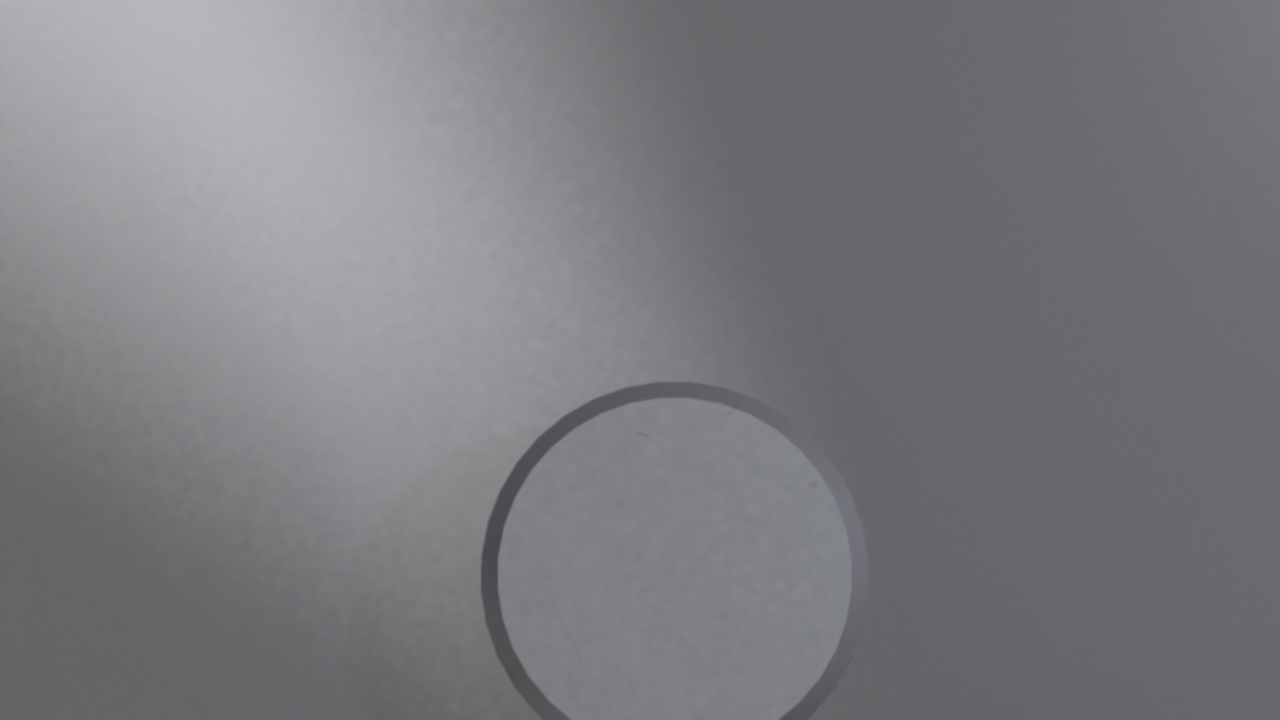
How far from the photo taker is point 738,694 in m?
0.492

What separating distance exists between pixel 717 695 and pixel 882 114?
146 millimetres

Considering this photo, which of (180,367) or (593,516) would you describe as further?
(180,367)

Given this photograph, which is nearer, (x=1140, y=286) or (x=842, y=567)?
(x=842, y=567)

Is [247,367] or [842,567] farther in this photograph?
[247,367]

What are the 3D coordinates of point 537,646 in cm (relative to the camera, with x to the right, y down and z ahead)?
(-2.2, 6.2, 49.4)

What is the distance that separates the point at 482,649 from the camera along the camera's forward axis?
0.529 metres

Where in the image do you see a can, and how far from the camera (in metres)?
(674,562), 0.496 metres

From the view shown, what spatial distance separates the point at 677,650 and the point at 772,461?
4.6 cm

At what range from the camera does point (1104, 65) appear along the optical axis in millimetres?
544

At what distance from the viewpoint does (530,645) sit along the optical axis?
0.494 m

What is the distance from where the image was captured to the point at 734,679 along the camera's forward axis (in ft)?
1.617

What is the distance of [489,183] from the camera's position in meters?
0.543

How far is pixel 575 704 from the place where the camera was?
49.3cm

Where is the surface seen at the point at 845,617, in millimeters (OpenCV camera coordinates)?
(44, 56, 494)

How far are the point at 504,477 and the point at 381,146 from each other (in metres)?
0.085

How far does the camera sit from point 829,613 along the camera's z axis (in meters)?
0.494
